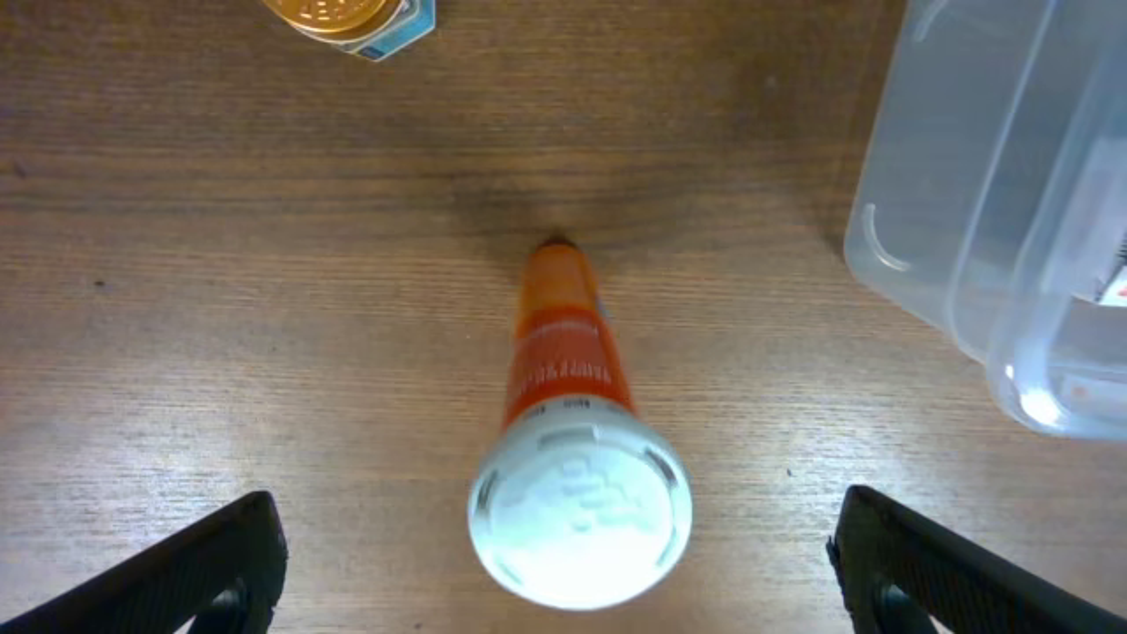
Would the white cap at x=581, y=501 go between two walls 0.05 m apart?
Yes

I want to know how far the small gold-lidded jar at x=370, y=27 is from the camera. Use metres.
Maybe 0.146 m.

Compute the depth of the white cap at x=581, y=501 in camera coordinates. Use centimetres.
I'd say 8.1 cm.

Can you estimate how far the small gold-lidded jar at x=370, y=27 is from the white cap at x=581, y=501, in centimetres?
They're about 13.0 cm apart.

